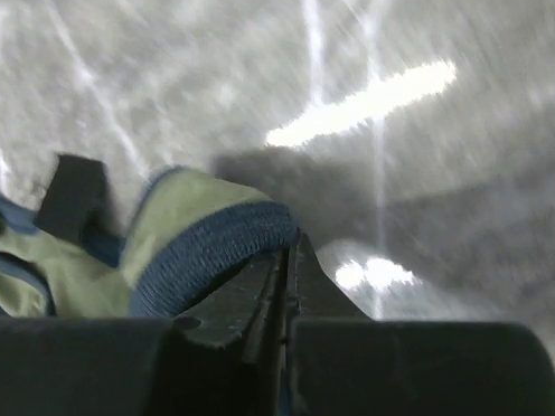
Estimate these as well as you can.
Q: Now determine: the spot at pixel [236, 162] or the spot at pixel [78, 48], which is farther from the camera? Reply in plain English.
A: Probably the spot at pixel [78, 48].
Q: Depth estimate for the spot at pixel [56, 9], please. Measure in meters. Reply in plain English.
A: I'd estimate 0.209 m.
Q: What's the depth of the spot at pixel [3, 82] in this frame in meters? Reply in plain English.
A: 0.254 m or so.
Q: How far does the spot at pixel [85, 130] lie from the point of view of this shot in meters? Reply in plain English.
A: Estimated at 0.223 m.
Q: distance camera the spot at pixel [329, 205]
Measure in meters. Reply in plain English.
A: That's 0.155 m.
Q: What distance separates the spot at pixel [162, 208] from the camera in meters? Reply in plain English.
A: Close to 0.157 m.
